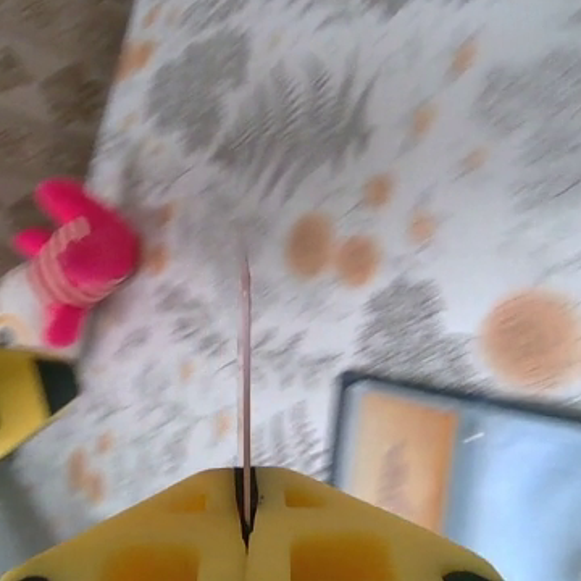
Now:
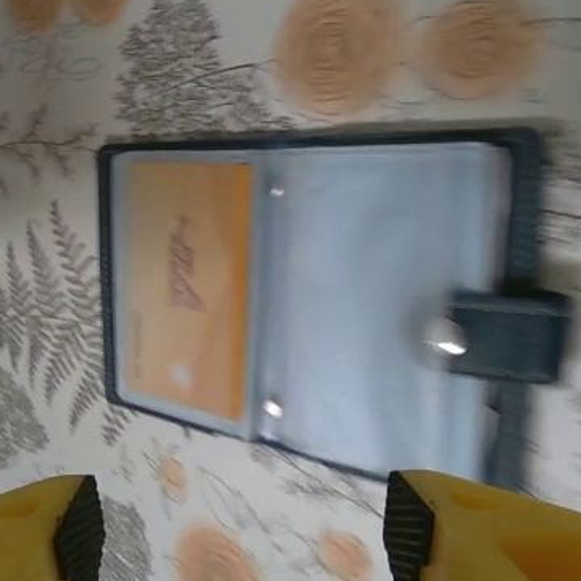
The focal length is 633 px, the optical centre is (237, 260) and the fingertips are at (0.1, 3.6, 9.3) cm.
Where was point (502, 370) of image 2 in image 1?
out of view
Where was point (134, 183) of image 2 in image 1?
[364, 407]
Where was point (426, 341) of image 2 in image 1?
out of view
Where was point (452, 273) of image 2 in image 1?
out of view
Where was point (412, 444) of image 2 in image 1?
out of view
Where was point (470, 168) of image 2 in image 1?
out of view
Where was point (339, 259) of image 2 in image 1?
[517, 502]
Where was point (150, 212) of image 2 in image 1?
[374, 432]
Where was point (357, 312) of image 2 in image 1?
[527, 548]
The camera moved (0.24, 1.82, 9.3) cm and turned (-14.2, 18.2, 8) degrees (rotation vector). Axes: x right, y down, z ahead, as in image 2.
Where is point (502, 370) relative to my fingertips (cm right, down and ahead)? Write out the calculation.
In image 1: out of view, so can't triangulate
Estimated depth ~ 15.7 cm
Right of the camera = (x - centre x) * depth / focal length = (502 - 237) * 15.7 / 633 = 6.6 cm
Down from the camera = (y - centre y) * depth / focal length = (370 - 260) * 15.7 / 633 = 2.7 cm
From the fingertips = (right, down, depth) - fingertips = (6.6, 2.7, 15.7) - (0.1, 3.6, 9.3) = (6.5, -0.9, 6.4) cm
Between the fingers? no
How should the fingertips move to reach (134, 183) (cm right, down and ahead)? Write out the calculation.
In image 1: (364, 407)
Lens distortion: small
Without the rotation = (364, 407) rotated by (14.2, -18.2, -8) degrees = (168, 241)
Shift in y = 241 - 183 = 58 px
Pixels from centre = 241 - 260 = -19 px
Depth = (focal length * move down - pixels from centre * move ahead) / shift = (633 * 1.82 - (-19) * 9.3) / 58 = (1152.06 - (-176.7)) / 58 = 1328.76 / 58 = 22.9 cm
Right of the camera = (x - centre x) * depth / focal length = (134 - 237) * 22.9 / 633 = -3.7 cm
Down from the camera = (y - centre y) * depth / focal length = (183 - 260) * 22.9 / 633 = -2.8 cm
From the fingertips = (right, down, depth) - fingertips = (-3.7, -2.8, 22.9) - (0.1, 3.6, 9.3) = (-3.8, -6.4, 13.6) cm
Between the fingers? no
